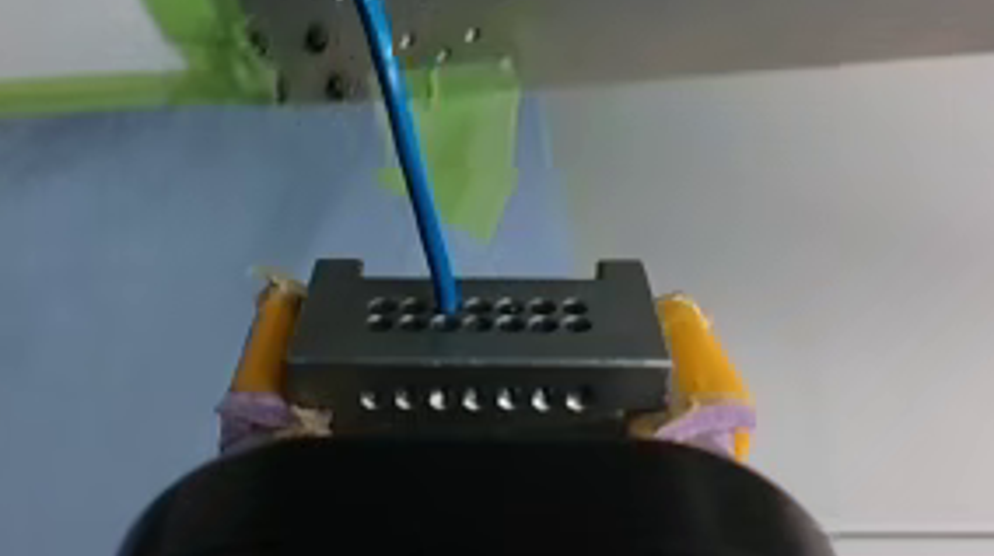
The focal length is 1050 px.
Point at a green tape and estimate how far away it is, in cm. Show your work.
Pixel: (463, 96)
Endpoints: (462, 69), (482, 239)
Apparent size = √((482 - 462)² + (239 - 69)²) = 171 px
Real size ≈ 8.1 cm
Distance = focal length × real size / apparent size = 1050 × 8.1 / 171 = 49.7 cm
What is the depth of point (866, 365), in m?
0.859
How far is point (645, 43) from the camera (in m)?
0.468
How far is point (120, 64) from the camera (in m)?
0.515
